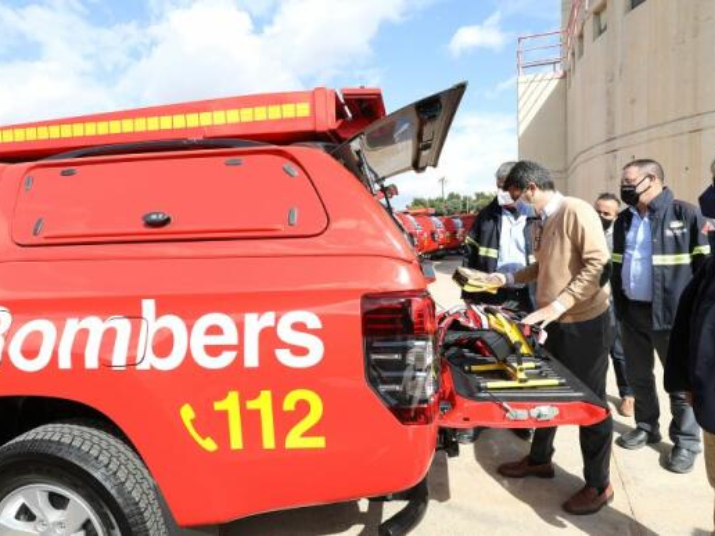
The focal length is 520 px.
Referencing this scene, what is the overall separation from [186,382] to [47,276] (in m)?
0.71

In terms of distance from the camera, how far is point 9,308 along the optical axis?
1.99 meters

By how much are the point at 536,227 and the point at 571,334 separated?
778mm

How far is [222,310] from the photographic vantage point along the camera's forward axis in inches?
74.8

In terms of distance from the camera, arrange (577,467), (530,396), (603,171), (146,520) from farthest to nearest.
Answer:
(603,171) → (577,467) → (530,396) → (146,520)

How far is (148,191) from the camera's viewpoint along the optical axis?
7.07ft

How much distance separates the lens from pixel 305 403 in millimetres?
1876

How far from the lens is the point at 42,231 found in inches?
84.4

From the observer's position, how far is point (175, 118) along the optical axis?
9.42 feet

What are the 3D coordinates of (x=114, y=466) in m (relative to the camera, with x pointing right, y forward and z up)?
(-0.89, 1.93, -0.72)

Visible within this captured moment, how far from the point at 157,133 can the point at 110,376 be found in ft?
4.89

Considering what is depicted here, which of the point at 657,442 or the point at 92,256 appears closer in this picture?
the point at 92,256

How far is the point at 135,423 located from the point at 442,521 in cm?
177

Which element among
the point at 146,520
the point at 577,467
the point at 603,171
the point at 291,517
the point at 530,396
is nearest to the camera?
the point at 146,520

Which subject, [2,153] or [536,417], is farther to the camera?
[2,153]

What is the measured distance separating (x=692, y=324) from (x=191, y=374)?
202 centimetres

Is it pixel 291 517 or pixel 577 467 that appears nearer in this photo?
pixel 291 517

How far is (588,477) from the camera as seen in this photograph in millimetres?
2926

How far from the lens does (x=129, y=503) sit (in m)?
1.91

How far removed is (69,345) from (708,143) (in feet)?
40.3

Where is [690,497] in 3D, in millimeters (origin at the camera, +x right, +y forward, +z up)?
(1952, 3042, -1347)

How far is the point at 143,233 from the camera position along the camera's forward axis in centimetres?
207

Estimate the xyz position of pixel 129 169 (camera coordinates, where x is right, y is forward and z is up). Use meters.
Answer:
(-0.96, 2.22, 0.41)
